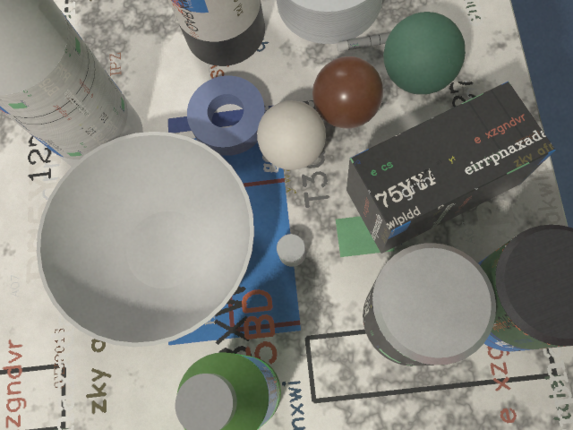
* **range to the can near [430, 306]:** 33.2 cm
* **the ball near [424, 53] camera distance:** 43.1 cm
* **depth to the surface at [423, 311]:** 33.1 cm
* **lens-to-surface at [241, 309] distance:** 44.9 cm
* **the surface at [192, 125] z-depth:** 47.6 cm
* **3D distance between the surface at [266, 318] and the ball near [424, 53]:** 24.5 cm
